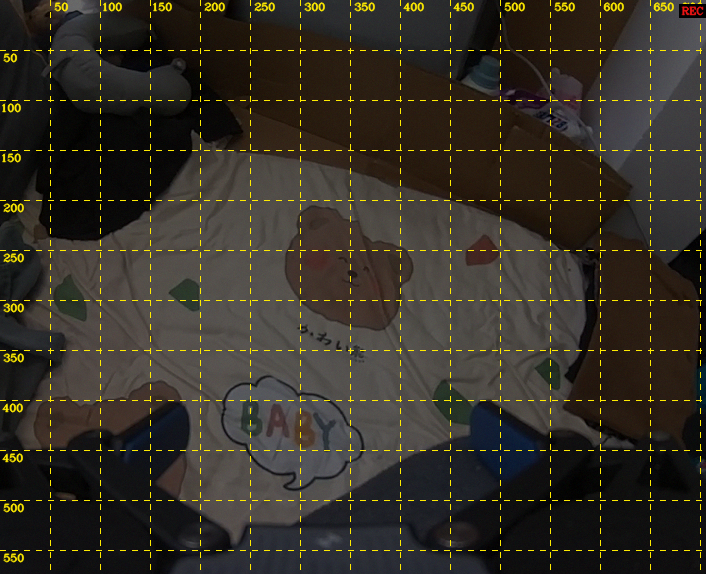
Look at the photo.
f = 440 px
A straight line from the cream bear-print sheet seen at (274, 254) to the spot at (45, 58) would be 56 cm long.
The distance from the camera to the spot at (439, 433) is 54 cm.
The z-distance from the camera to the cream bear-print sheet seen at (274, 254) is 65 cm.
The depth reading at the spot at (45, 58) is 54 cm.
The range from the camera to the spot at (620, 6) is 63 cm.
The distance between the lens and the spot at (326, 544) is 6 cm.
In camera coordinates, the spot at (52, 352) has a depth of 47 cm.
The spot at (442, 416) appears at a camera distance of 56 cm.
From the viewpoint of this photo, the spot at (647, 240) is 69 cm away.
